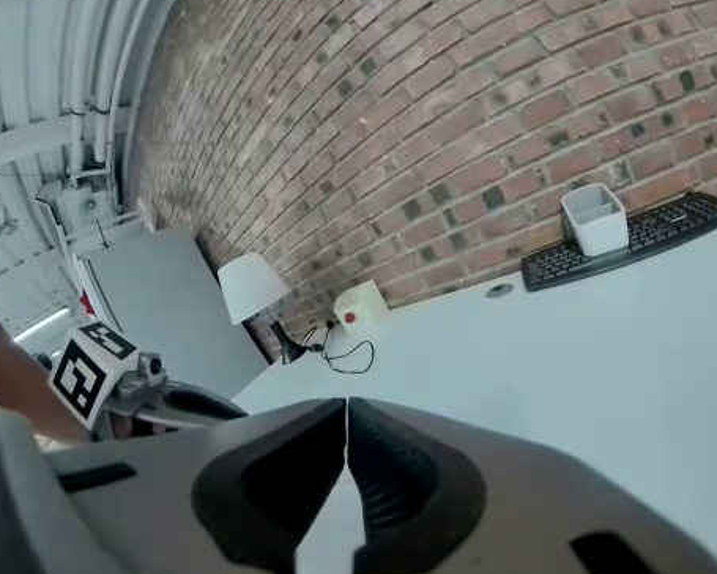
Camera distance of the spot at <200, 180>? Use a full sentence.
The depth of the spot at <200, 180> is 93.0 cm.
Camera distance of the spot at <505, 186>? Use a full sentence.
The depth of the spot at <505, 186> is 43.6 cm.
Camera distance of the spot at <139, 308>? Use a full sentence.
The depth of the spot at <139, 308> is 77.7 cm.
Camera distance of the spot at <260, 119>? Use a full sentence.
The depth of the spot at <260, 119> is 64.3 cm.
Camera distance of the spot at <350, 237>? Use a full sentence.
The depth of the spot at <350, 237> is 68.1 cm.
